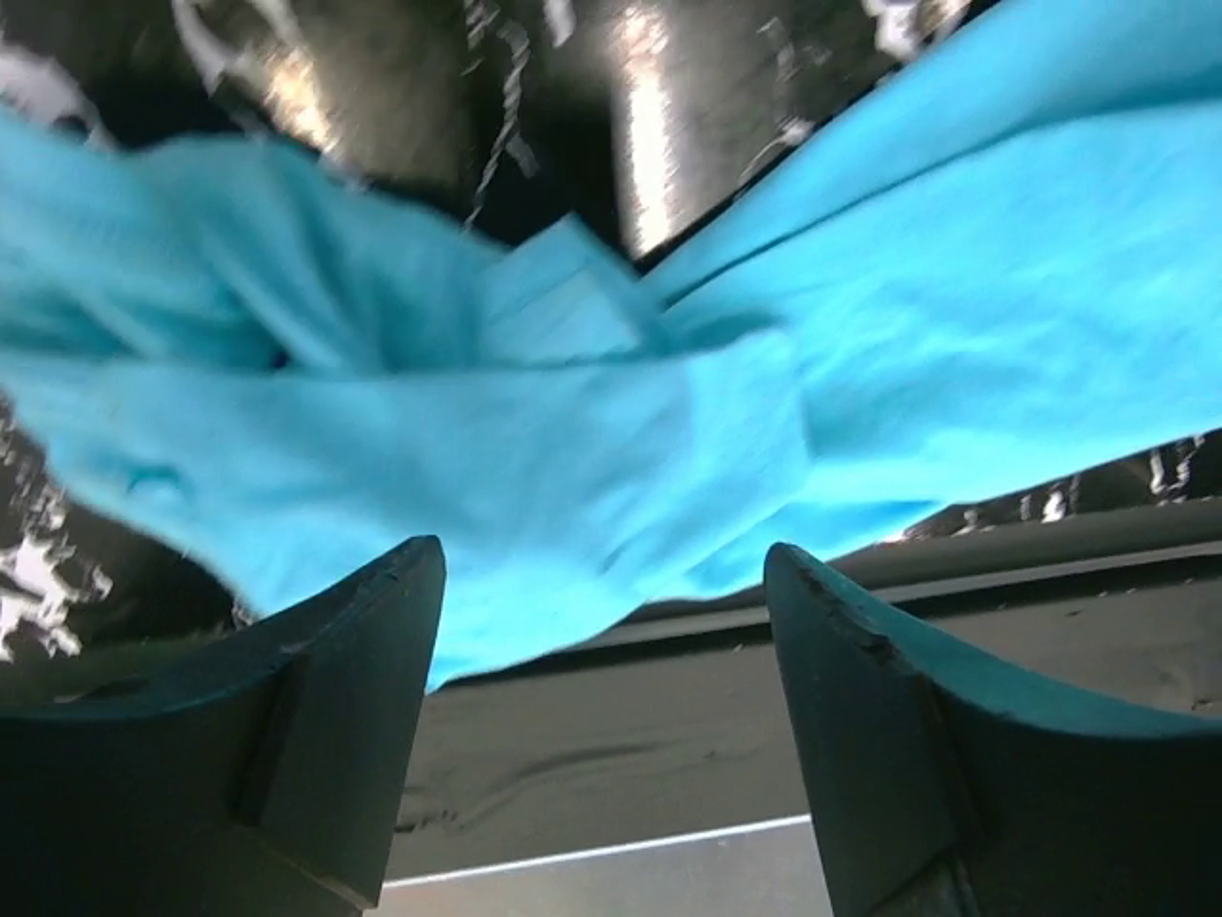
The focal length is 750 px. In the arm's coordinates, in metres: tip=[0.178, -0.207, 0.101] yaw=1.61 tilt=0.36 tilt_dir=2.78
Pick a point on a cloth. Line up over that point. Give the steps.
Cloth: pixel (575, 423)
Where the gripper would land: (582, 462)
Offset right in the picture ≈ -0.001 m
Offset up in the picture ≈ 0.009 m
Picture right, in the arm's axes = (cos(yaw), sin(yaw)) = (cos(1.61), sin(1.61)) = (-0.039, 0.999)
Picture up, in the arm's axes = (-sin(yaw), cos(yaw)) = (-0.999, -0.039)
Move = offset right · picture right + offset up · picture up = -0.001 · (-0.039, 0.999) + 0.009 · (-0.999, -0.039) = (-0.009, -0.001) m
Goal = tip + move = (0.178, -0.207) + (-0.009, -0.001) = (0.169, -0.208) m
Length of the move = √((-0.009)² + (-0.001)²) = 0.009 m
Already lined up (within 0.02 m)? 0.009 < 0.02, so yes
